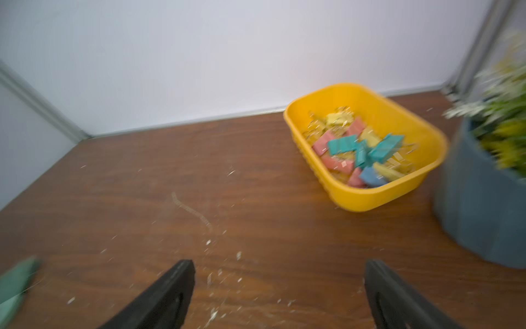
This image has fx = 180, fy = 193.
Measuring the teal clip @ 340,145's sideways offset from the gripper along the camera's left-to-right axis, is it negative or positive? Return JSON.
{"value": "positive"}
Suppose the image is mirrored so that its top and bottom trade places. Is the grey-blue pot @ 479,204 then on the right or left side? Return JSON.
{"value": "right"}
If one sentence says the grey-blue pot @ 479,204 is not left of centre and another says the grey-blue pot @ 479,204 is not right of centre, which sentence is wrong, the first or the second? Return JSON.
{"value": "the second"}
